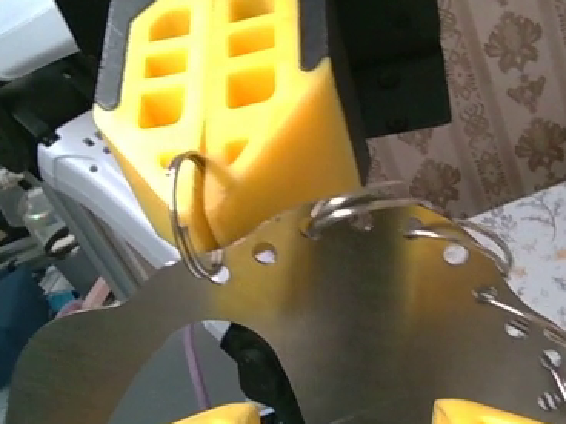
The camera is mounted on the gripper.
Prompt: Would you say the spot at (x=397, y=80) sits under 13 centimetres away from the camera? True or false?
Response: false

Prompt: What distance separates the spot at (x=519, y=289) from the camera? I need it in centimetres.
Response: 54.7

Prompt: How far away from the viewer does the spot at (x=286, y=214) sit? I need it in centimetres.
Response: 11.4

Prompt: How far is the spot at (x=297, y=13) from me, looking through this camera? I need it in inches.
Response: 4.9

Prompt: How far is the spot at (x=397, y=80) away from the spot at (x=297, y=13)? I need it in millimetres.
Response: 54

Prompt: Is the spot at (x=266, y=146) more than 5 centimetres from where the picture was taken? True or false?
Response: true

